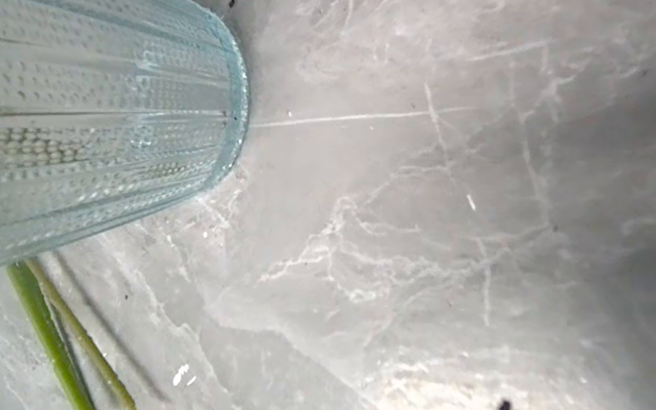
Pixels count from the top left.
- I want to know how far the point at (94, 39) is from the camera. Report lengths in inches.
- 5 inches
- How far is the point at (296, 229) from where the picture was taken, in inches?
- 7 inches
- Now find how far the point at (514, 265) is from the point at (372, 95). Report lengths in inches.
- 2 inches
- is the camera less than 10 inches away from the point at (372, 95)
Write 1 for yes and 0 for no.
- 1
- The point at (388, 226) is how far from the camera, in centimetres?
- 16 centimetres
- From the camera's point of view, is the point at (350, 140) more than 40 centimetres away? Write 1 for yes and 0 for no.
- 0
